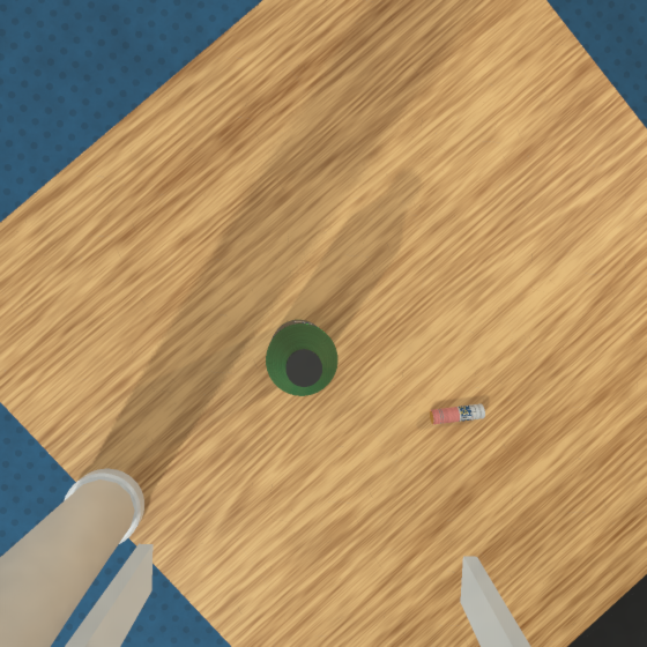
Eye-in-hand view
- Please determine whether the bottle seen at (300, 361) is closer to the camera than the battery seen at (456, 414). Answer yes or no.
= Yes.
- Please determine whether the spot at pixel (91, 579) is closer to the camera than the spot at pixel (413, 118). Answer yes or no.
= Yes.
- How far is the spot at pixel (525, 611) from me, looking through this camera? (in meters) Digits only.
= 0.666
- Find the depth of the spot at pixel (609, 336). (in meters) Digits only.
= 0.660
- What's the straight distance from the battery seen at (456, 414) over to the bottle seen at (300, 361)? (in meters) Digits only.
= 0.291
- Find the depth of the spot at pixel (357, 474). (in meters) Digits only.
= 0.644
